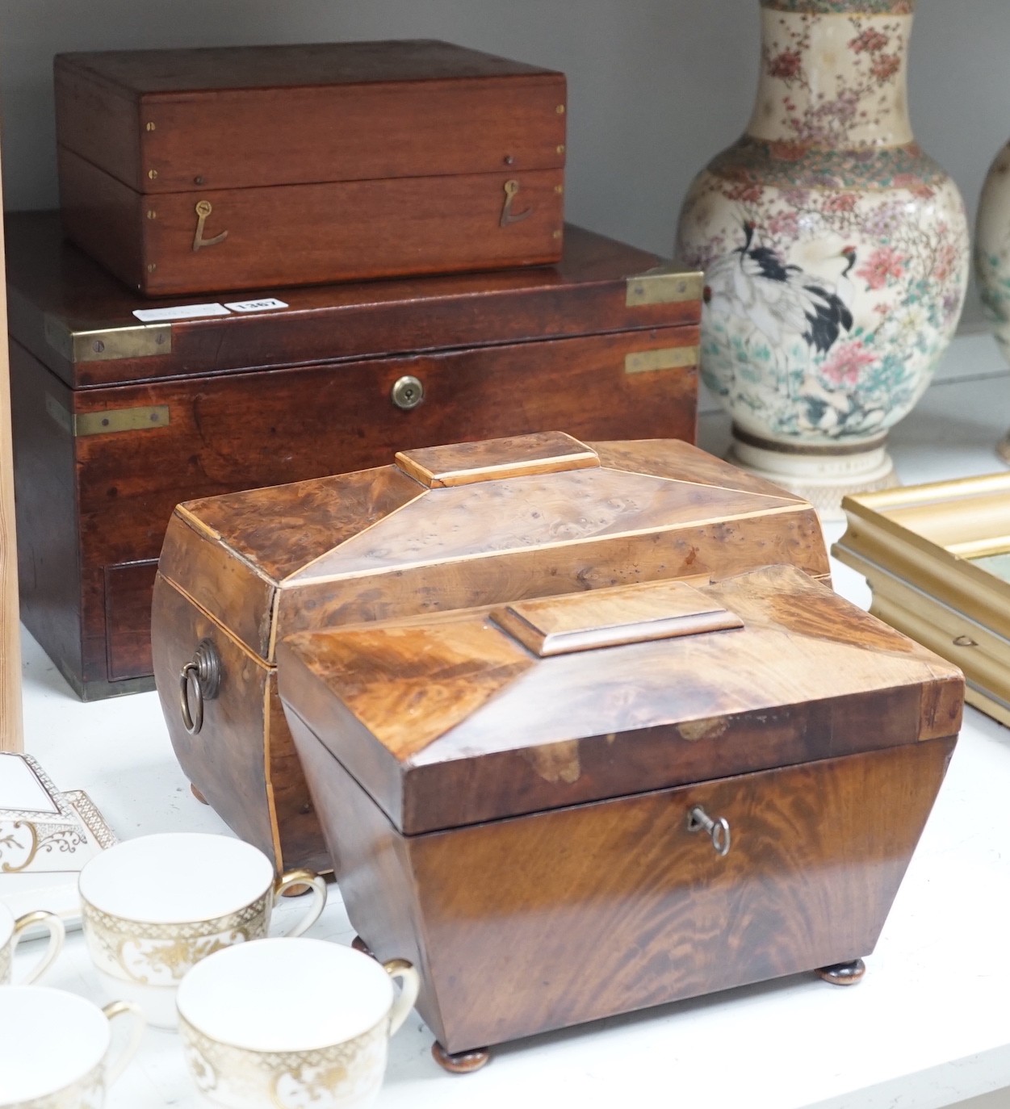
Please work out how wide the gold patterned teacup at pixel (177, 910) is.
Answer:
0.100 m
